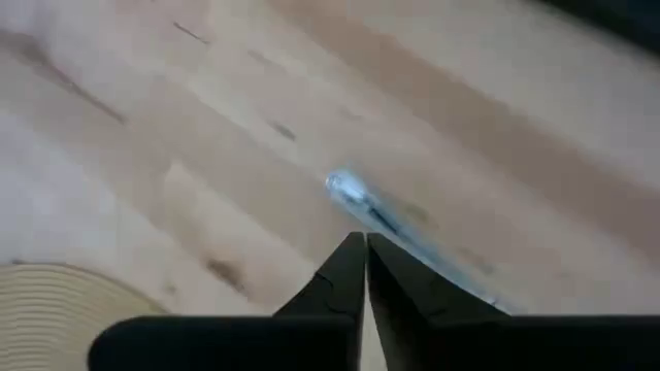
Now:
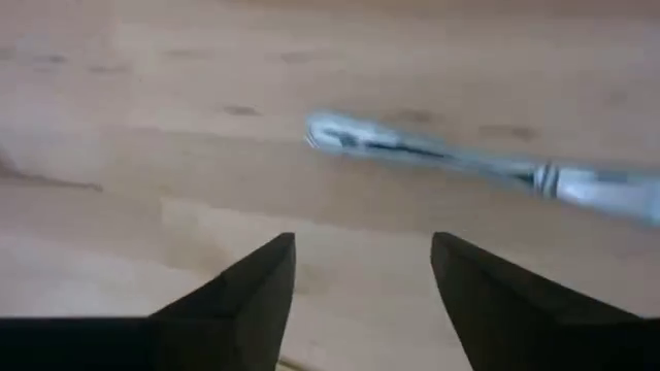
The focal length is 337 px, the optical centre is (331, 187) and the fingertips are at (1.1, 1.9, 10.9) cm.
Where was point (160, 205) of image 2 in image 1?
[168, 165]
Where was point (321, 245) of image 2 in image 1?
[275, 258]
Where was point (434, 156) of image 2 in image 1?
[405, 241]
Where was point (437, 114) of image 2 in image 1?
[430, 215]
